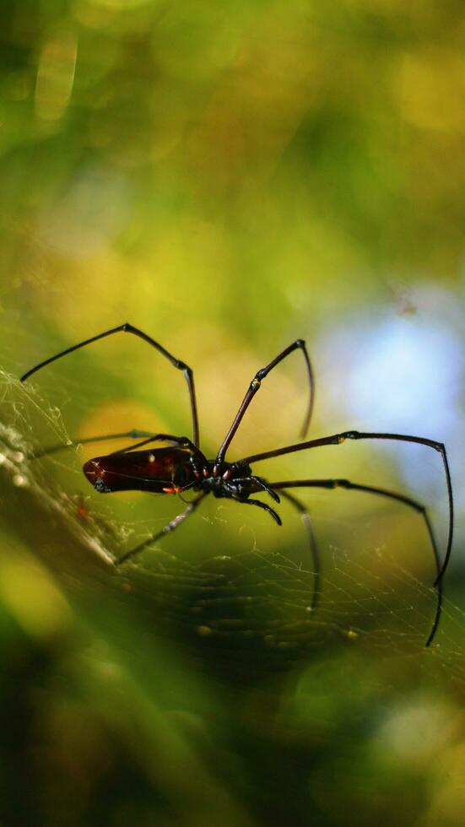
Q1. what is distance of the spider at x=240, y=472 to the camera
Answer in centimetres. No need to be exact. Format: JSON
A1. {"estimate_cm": 22}

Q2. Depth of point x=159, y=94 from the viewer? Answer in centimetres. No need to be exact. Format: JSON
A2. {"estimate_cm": 28}

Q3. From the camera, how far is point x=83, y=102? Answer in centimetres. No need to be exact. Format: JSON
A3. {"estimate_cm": 26}

